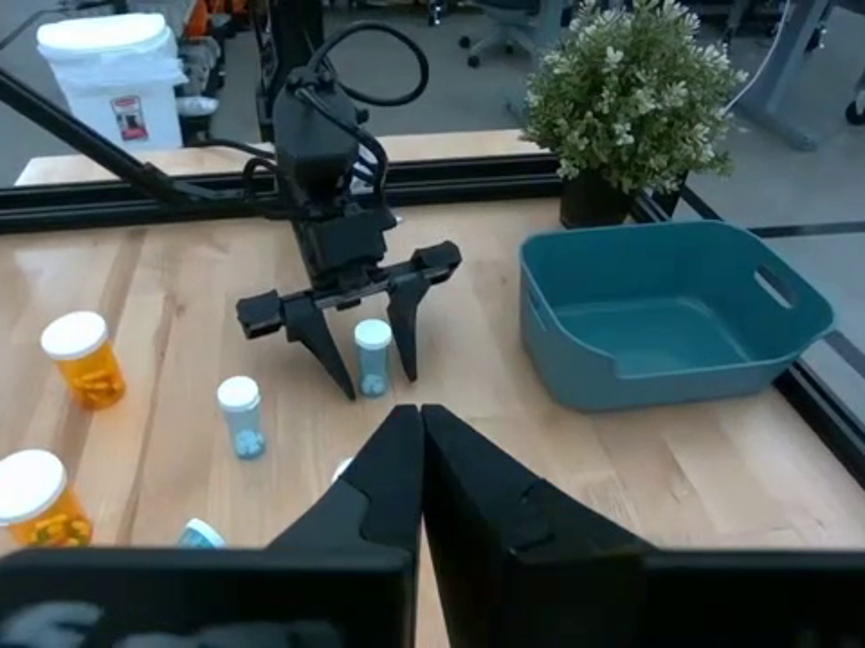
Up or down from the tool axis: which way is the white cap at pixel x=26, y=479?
Down

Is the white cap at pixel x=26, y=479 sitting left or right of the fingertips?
Left

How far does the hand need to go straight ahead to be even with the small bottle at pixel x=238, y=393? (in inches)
9.7 inches

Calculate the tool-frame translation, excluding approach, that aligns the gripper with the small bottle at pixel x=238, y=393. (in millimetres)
Left: 89 millimetres; down: 119 millimetres

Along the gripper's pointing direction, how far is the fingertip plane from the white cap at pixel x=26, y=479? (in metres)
0.180 metres

